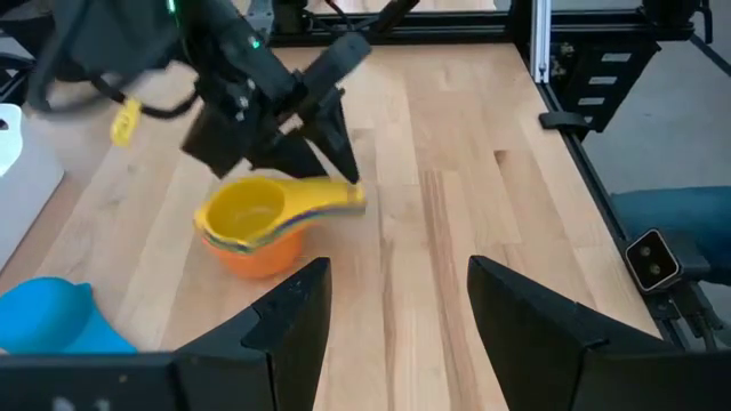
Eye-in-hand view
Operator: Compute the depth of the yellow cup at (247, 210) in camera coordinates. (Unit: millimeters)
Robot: I'd estimate 335 millimeters.
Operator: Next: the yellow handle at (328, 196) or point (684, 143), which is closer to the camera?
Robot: It looks like the yellow handle at (328, 196) is nearer.
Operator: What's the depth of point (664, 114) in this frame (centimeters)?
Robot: Roughly 185.8 centimeters.
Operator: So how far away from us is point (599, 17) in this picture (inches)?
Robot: Somewhere near 24.0 inches.
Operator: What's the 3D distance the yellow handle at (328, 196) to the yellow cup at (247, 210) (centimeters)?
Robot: It comes to 7.9 centimeters.
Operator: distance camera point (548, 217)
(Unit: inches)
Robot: Around 15.0 inches.
